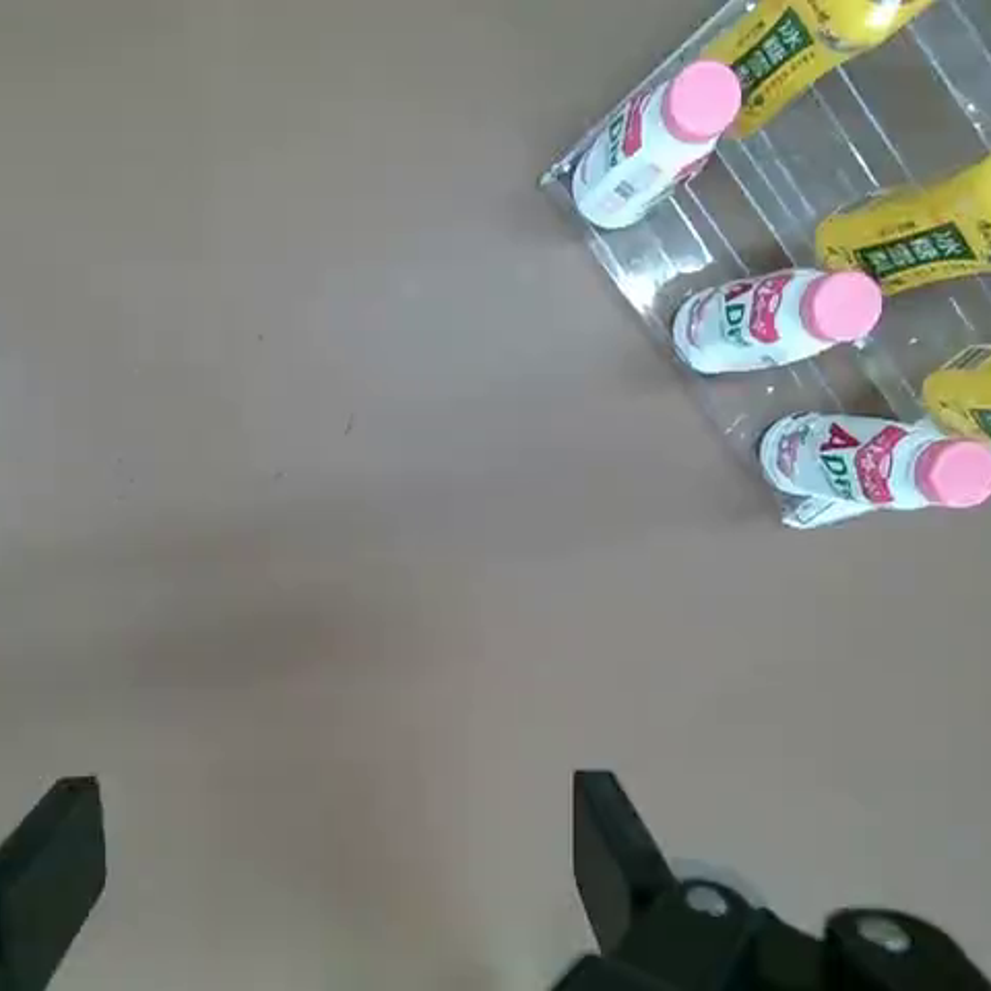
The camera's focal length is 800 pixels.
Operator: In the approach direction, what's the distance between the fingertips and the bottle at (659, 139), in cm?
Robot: about 32.8 cm
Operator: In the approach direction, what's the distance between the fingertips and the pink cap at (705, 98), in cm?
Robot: about 30.5 cm
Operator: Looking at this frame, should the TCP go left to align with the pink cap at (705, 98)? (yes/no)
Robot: no
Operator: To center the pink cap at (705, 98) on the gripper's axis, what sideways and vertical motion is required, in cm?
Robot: right: 17.9 cm, then up: 23.9 cm
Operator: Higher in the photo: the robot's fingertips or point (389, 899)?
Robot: the robot's fingertips
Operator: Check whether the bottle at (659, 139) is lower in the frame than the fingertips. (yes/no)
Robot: no
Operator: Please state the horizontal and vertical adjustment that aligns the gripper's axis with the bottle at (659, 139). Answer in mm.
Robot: right: 162 mm, then up: 224 mm
